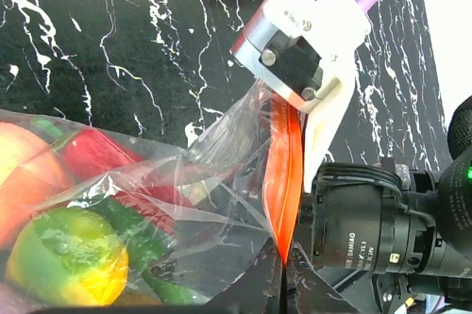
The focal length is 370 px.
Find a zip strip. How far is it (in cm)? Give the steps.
Position in the image: (282, 176)
Opposite edges: (264, 179), (301, 183)
Span in pixels = sqrt((301 - 264)**2 + (183 - 179)**2) = 37 px
Real span ~ 1.5 cm
Distance from the camera = focal length * real span / span in pixels = 370 * 1.5 / 37 = 15.0 cm
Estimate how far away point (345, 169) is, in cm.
19.0
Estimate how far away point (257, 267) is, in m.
0.108
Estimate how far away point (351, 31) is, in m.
0.145
